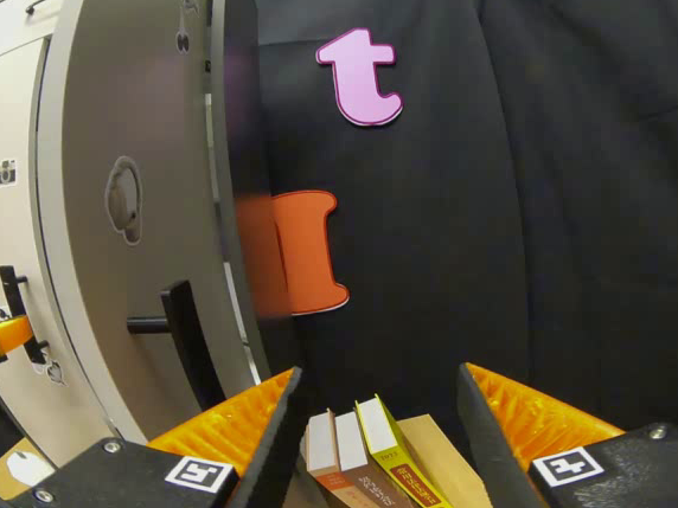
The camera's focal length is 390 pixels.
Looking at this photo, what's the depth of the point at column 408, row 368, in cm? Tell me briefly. Its depth is about 81.0 cm.
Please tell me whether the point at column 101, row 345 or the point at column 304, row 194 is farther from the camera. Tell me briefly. The point at column 304, row 194.
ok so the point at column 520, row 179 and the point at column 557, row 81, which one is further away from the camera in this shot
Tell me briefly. The point at column 520, row 179.
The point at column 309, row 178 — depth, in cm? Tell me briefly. I'd say 77.7 cm.
